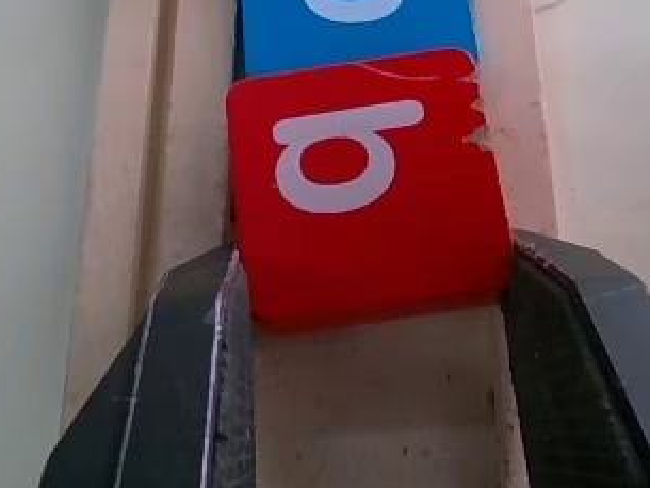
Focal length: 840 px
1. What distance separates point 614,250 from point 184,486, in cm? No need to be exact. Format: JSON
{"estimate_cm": 7}
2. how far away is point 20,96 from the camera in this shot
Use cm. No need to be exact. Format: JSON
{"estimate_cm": 12}
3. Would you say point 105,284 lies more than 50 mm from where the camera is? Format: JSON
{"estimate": true}
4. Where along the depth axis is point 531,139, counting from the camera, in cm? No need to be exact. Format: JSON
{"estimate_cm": 11}
